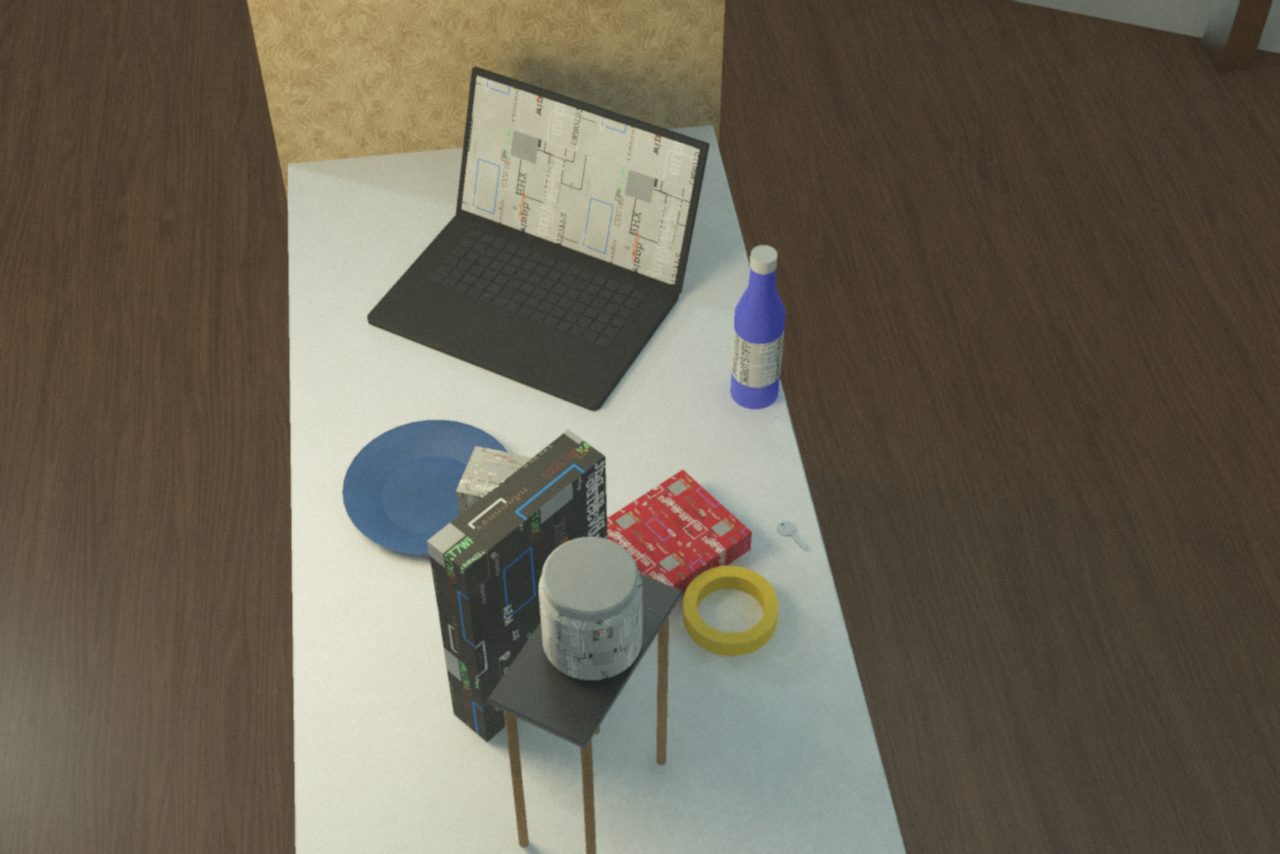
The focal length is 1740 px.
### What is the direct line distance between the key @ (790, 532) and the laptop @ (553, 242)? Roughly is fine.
Roughly 55 centimeters.

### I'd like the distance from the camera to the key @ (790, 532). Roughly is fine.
Roughly 201 centimeters.

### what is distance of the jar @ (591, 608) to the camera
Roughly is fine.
Roughly 147 centimeters.

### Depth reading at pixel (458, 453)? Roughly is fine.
Roughly 208 centimeters.

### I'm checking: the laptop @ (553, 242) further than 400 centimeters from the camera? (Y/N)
N.

